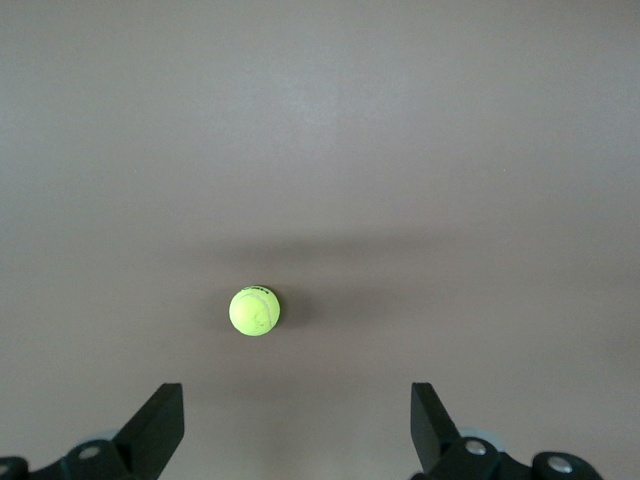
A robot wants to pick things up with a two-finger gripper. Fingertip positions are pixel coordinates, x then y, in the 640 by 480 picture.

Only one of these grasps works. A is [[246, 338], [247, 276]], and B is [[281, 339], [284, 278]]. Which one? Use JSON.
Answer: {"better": "A", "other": "slips"}

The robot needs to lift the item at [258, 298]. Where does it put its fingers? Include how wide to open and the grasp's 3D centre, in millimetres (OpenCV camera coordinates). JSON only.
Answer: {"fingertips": [[225, 296], [286, 320]], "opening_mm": 85, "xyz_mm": [-88, 84, 510]}

